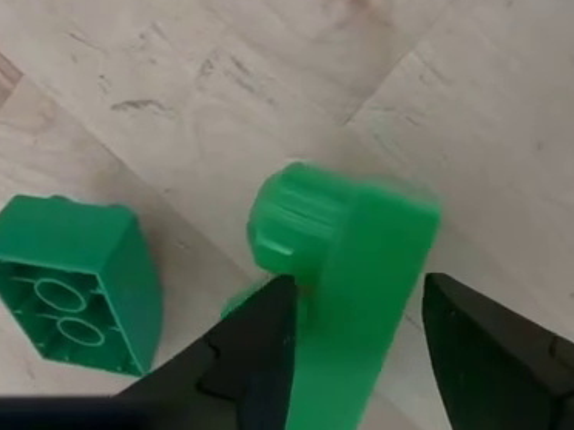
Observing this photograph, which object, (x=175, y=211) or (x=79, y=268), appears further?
(x=175, y=211)

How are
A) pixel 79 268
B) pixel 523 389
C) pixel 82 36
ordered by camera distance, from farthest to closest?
pixel 82 36, pixel 79 268, pixel 523 389

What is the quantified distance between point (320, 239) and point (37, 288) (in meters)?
0.070

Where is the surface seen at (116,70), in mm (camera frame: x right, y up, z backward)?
(-46, 39, -136)

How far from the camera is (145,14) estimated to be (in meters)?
0.132

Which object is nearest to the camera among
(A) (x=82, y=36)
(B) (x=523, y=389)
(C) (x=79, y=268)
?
(B) (x=523, y=389)

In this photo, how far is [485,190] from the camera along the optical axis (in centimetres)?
12.5

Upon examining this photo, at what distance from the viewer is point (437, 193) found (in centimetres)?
12.7

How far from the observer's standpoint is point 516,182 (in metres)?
0.123

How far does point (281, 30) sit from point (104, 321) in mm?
87

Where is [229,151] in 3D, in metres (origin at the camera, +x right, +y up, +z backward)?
(-0.015, 0.017, -0.135)

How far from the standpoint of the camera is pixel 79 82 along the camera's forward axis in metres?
0.139

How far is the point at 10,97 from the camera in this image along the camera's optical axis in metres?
0.144

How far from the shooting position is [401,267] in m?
0.102

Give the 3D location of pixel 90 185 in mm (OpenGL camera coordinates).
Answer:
(-56, 8, -144)

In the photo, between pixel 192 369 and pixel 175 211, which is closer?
pixel 192 369

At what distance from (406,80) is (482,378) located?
76mm

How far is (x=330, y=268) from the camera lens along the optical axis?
0.104 metres

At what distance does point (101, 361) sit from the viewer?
0.468ft

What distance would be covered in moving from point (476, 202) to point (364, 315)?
4.5cm

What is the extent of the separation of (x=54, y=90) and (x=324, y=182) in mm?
84

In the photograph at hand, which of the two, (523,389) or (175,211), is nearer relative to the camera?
(523,389)

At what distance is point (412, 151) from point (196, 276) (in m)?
0.069
